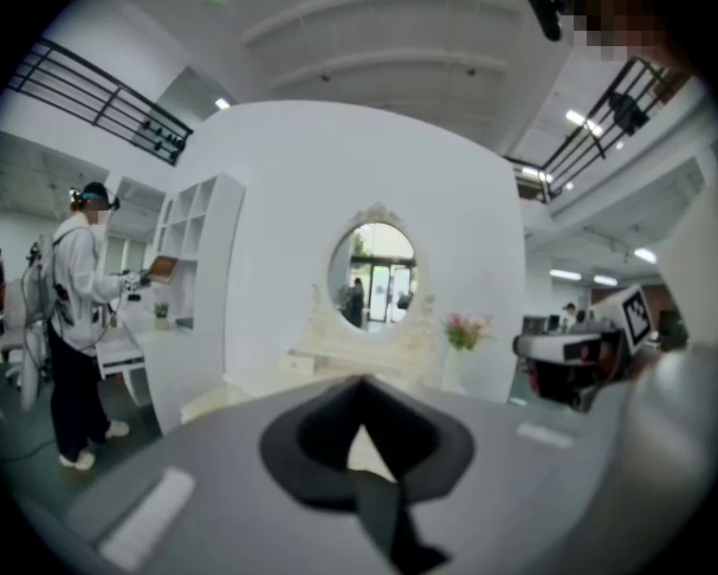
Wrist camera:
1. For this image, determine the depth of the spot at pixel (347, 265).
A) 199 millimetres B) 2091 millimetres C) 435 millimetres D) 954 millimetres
D
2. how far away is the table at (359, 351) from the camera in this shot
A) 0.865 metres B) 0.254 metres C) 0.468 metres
A
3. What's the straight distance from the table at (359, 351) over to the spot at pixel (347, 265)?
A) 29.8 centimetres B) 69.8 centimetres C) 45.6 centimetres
C
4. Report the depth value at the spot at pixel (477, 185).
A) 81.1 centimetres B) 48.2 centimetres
A
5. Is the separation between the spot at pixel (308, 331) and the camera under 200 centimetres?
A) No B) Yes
B
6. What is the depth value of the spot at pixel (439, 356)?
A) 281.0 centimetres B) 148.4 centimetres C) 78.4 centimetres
C
